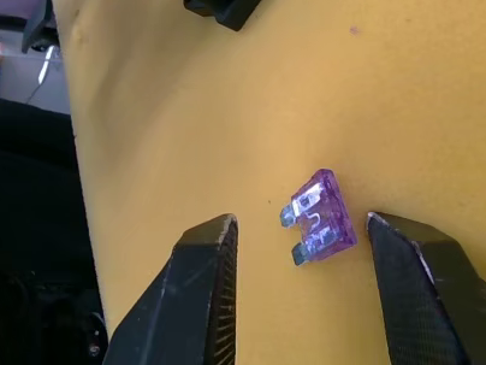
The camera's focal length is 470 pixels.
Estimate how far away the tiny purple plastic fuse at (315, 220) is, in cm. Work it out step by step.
True span ≈ 1.7 cm
Opposite edges: (304, 186), (328, 257)
Span in the image = √((328 − 304)² + (257 − 186)²) = 75 px
Depth = focal length × true span / span in the image = 470 × 1.7 / 75 = 10.7 cm
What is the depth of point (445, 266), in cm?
7.3
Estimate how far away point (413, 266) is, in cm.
7.6
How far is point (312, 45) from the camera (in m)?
0.12
